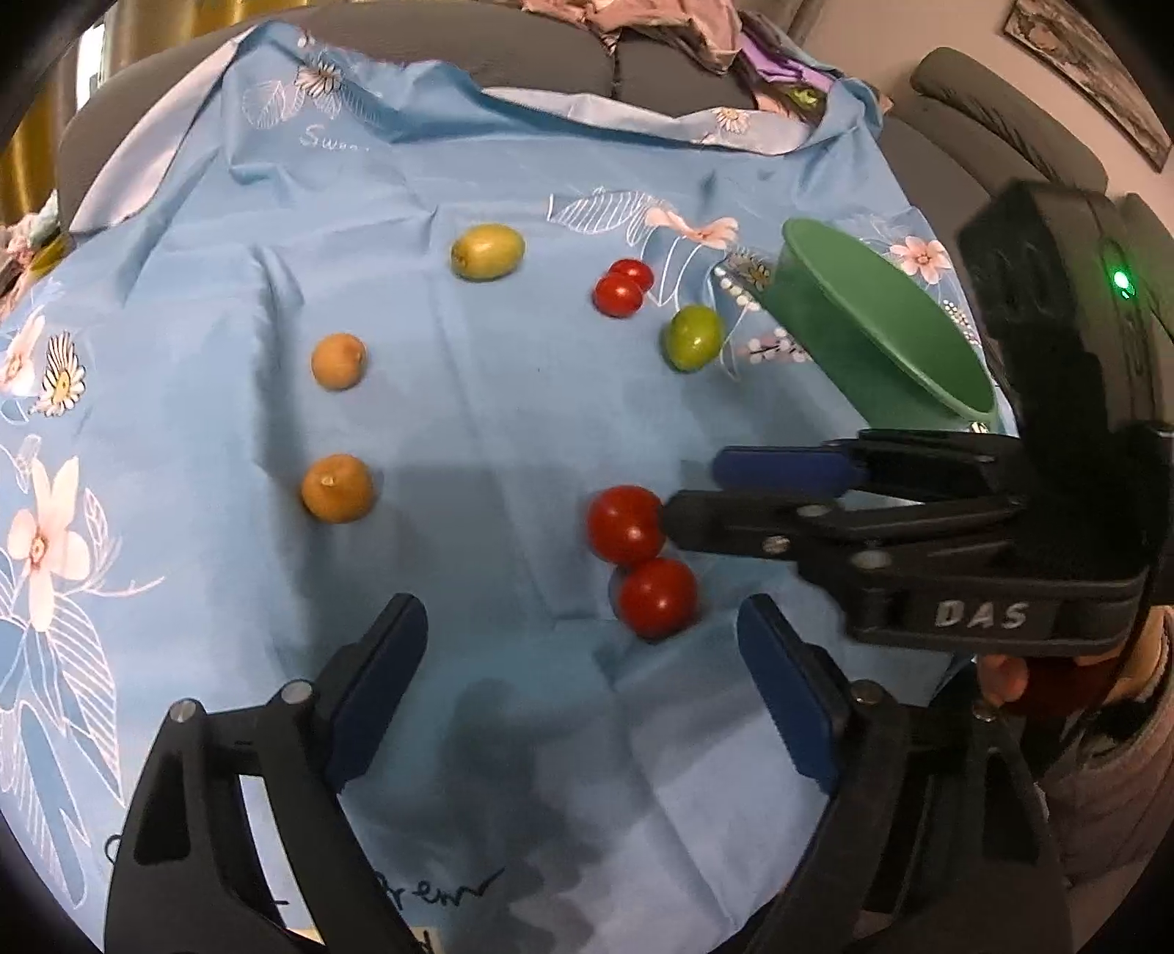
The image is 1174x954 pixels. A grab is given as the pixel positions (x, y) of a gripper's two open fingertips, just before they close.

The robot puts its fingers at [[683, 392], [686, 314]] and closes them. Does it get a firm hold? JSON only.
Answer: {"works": true}

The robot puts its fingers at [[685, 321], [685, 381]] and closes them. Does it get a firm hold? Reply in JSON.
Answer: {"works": true}

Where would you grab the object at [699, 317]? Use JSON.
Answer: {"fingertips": [[648, 329], [727, 370]]}

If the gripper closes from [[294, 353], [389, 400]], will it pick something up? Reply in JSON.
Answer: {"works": false, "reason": "blocked"}

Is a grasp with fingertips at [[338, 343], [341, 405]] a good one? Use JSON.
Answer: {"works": true}

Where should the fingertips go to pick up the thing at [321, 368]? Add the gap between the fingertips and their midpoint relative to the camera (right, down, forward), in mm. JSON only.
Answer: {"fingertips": [[306, 392], [379, 360]], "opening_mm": 39, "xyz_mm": [-115, -48, 183]}

